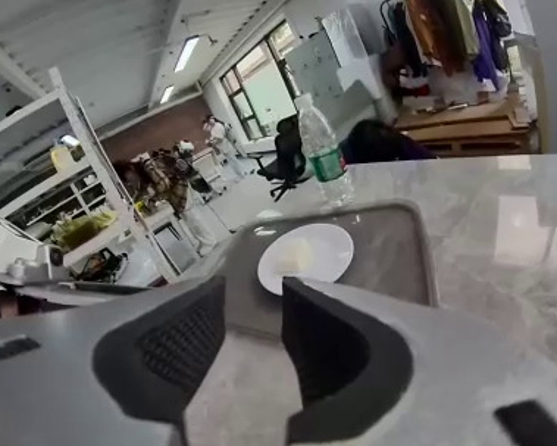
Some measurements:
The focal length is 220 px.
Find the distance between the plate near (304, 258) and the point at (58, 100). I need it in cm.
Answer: About 148.4 cm.
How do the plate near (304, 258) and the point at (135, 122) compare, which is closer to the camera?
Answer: The plate near (304, 258).
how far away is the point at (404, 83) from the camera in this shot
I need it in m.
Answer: About 1.989 m.
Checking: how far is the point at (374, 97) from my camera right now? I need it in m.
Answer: About 2.299 m.
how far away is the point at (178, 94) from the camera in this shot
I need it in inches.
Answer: About 167.8 in.
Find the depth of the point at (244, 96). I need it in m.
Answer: About 4.471 m.
